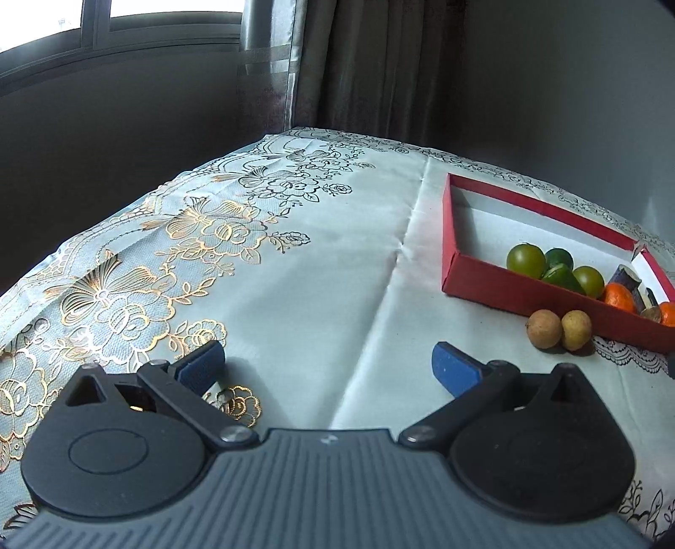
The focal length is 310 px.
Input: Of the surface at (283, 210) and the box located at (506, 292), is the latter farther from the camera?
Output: no
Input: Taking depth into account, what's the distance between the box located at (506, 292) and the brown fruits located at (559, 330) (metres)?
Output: 0.047 m
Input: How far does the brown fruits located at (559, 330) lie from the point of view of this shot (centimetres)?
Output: 16.2 cm
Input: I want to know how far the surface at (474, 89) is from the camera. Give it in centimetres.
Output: 102.4 cm
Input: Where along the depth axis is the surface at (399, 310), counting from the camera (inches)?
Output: 7.7 in
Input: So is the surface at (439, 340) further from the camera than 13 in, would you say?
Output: no
